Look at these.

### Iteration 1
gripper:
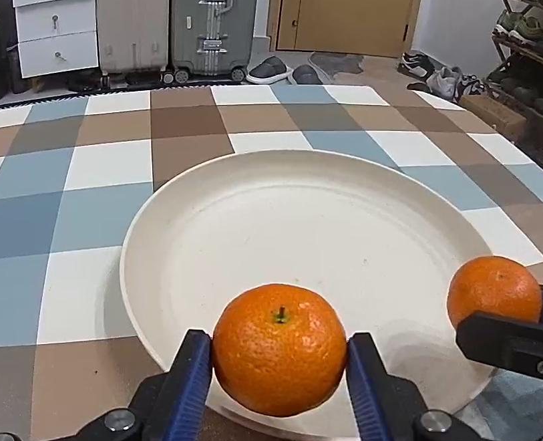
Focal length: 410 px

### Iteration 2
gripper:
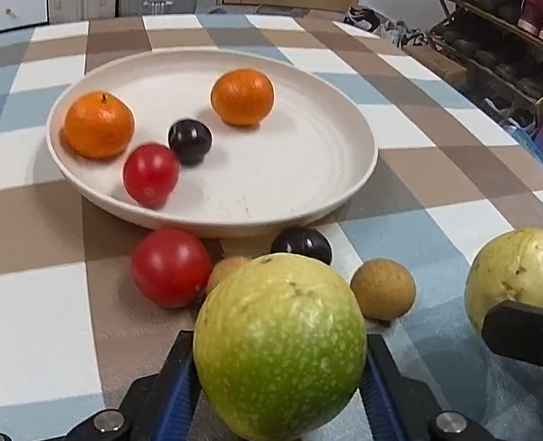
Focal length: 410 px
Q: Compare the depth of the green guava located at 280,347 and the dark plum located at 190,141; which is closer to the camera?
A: the green guava
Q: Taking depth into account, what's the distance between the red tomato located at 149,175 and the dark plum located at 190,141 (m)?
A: 0.05 metres
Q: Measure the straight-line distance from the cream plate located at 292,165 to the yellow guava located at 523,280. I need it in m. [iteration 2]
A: 0.18 metres
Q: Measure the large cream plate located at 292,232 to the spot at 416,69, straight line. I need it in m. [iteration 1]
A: 2.60 metres
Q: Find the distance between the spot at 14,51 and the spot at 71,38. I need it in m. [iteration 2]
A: 0.07 metres
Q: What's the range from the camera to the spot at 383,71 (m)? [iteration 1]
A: 2.43 metres
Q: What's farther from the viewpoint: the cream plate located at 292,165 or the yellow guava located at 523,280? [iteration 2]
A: the cream plate
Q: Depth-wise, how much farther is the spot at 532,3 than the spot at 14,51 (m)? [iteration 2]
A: 1.00 metres
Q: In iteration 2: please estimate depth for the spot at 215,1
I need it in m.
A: 2.45 metres
